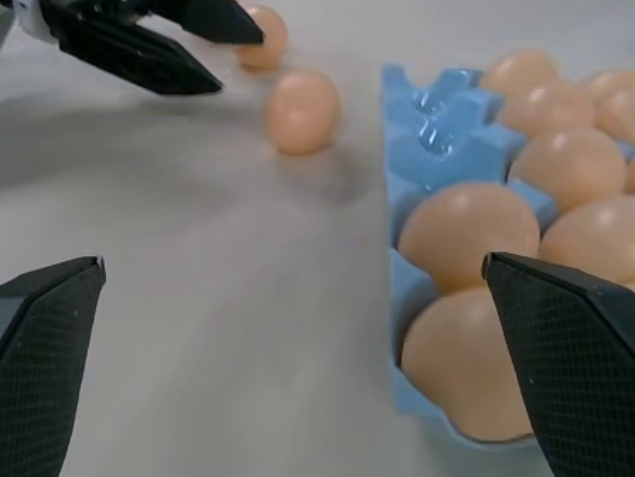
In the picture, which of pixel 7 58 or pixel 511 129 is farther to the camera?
pixel 7 58

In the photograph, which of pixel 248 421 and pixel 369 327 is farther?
pixel 369 327

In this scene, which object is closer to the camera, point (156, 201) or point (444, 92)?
point (156, 201)

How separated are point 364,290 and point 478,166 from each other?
0.256 feet

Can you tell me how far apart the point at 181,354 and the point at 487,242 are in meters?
0.105

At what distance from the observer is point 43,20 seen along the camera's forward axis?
10.48 inches

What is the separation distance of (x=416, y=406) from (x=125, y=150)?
0.201 m

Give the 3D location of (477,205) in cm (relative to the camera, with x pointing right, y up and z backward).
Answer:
(5.2, 1.1, -18.7)

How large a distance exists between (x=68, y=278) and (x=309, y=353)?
11.5cm

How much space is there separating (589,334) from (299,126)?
8.64 inches

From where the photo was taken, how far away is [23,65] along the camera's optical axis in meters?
0.359

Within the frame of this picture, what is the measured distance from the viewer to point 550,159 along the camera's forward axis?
0.227 m

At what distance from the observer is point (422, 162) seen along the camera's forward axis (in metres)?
0.244

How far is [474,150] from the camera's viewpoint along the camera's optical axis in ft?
0.808

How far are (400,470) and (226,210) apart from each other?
0.136 metres

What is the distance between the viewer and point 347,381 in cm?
17.9

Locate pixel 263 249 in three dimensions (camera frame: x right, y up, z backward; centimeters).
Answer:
(-2.2, -0.4, -22.8)

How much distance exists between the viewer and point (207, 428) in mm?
160

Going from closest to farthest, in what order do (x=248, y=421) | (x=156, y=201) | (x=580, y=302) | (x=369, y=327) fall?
(x=580, y=302) < (x=248, y=421) < (x=369, y=327) < (x=156, y=201)

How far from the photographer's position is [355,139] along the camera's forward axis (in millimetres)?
315

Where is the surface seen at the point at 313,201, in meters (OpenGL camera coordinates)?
(-0.002, 0.017, -0.261)

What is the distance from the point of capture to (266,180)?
0.272 metres

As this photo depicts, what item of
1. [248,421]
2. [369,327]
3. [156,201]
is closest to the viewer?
[248,421]
